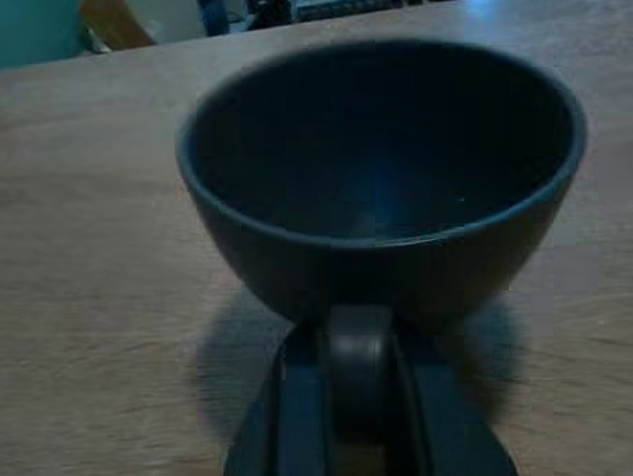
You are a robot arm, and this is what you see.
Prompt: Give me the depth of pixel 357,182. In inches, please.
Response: about 6.8 inches

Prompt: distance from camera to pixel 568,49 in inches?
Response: about 12.3 inches

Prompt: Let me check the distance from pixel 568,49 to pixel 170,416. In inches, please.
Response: about 10.9 inches

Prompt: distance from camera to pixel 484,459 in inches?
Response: about 2.8 inches

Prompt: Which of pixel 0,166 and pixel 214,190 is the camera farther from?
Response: pixel 0,166

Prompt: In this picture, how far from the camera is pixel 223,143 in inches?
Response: about 5.7 inches

